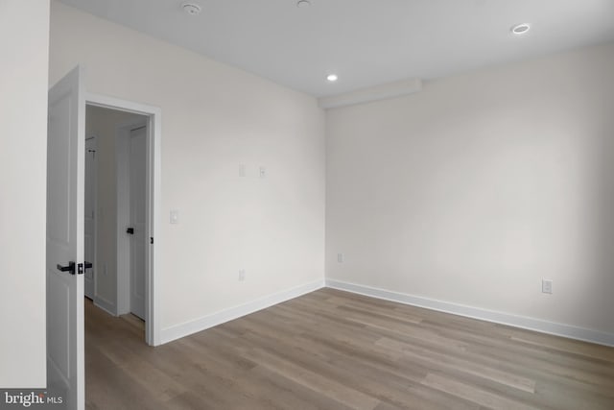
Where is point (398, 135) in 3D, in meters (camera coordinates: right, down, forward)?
(1.15, -0.86, 4.16)

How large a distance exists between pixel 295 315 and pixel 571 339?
2643mm

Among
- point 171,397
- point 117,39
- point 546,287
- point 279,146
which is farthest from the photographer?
point 279,146

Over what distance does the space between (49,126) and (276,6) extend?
1784 millimetres

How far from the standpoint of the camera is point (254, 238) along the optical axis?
3.84 m

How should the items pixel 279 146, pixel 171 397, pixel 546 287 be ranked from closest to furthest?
pixel 171 397
pixel 546 287
pixel 279 146

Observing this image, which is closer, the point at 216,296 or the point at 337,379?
the point at 337,379

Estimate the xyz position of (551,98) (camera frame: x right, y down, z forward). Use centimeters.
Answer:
(235, -103, 320)

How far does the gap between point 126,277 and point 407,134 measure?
3686mm

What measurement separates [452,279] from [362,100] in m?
2.48

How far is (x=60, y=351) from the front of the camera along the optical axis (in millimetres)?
1966

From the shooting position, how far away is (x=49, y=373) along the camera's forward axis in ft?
7.06

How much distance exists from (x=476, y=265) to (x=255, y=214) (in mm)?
2519

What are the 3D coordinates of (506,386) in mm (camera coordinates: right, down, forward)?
(1372, 1249, 2287)

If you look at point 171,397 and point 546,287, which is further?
point 546,287

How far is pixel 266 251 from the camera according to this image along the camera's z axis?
13.1 feet

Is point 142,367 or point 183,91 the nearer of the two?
point 142,367

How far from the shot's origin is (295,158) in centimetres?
440

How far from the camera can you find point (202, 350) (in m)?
2.81

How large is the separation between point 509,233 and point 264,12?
3116mm

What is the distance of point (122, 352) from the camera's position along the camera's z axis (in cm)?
277

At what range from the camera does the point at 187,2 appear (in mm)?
2352

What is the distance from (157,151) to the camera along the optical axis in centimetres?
292
